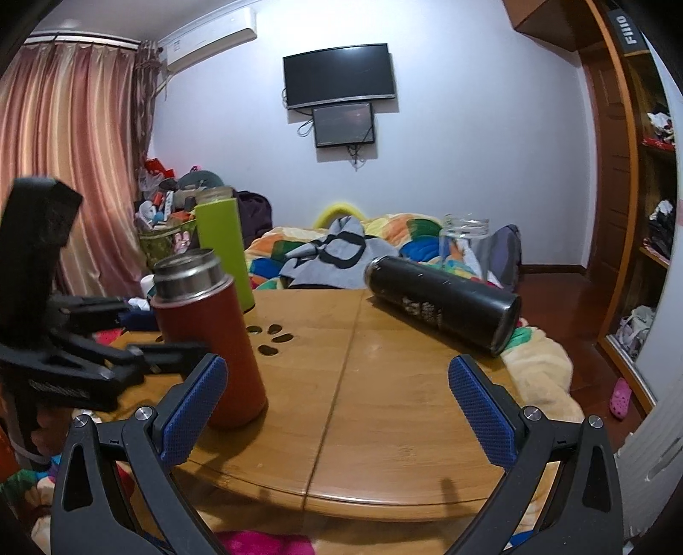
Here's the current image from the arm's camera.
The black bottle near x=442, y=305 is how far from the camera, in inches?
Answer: 9.9
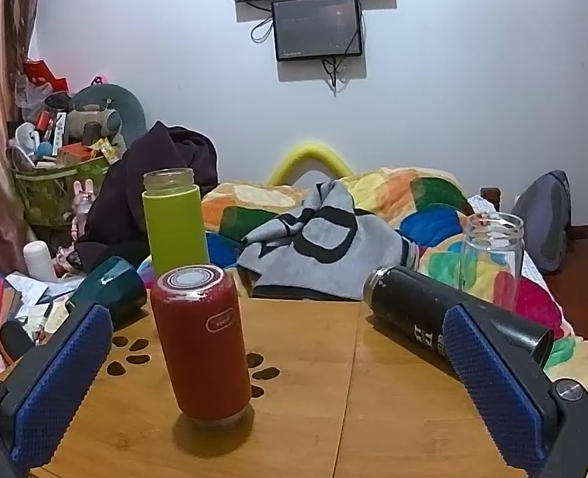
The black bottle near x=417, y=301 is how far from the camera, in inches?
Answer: 14.3
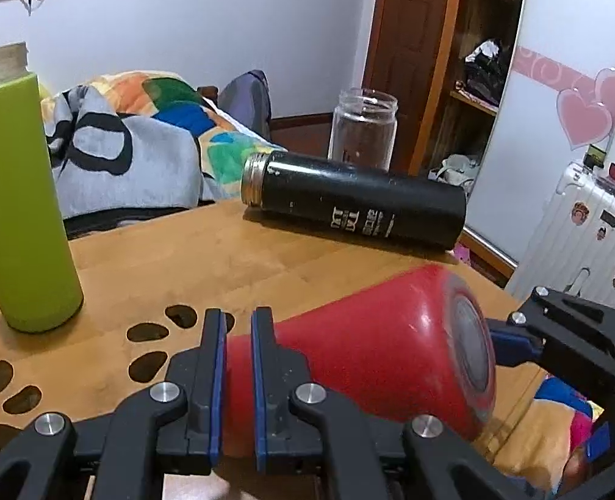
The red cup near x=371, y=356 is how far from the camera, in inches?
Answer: 3.9
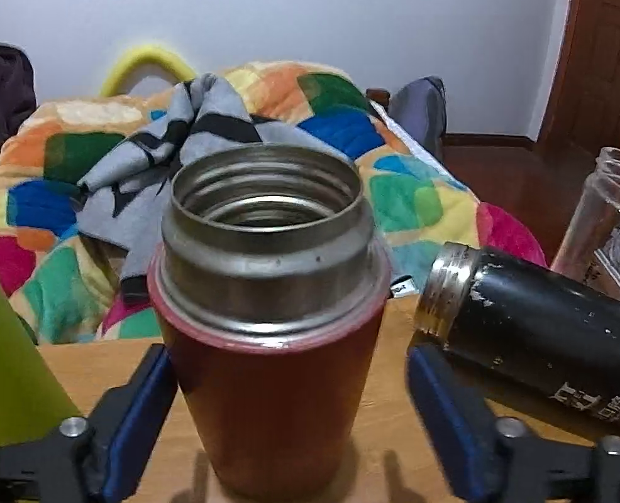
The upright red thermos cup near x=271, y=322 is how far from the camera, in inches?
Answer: 2.9
